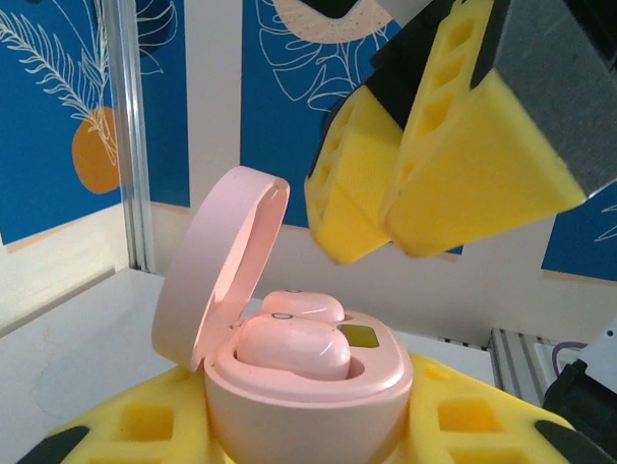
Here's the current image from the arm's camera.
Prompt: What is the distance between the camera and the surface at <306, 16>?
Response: around 639 millimetres

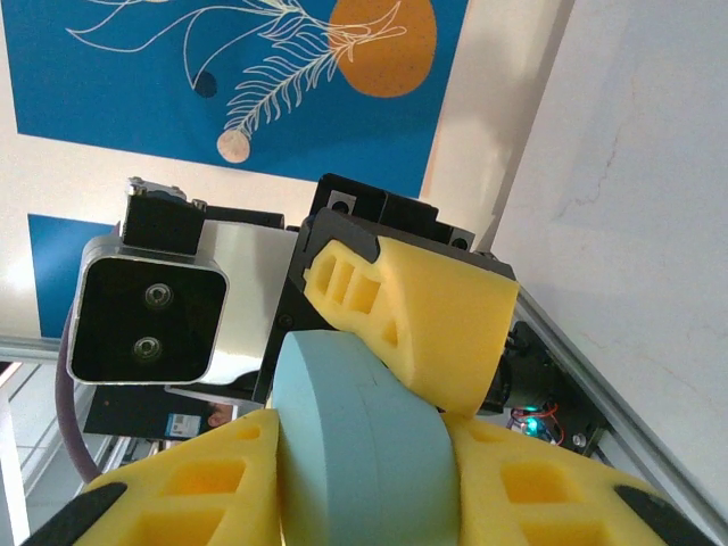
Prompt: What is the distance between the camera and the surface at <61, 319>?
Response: around 785 millimetres

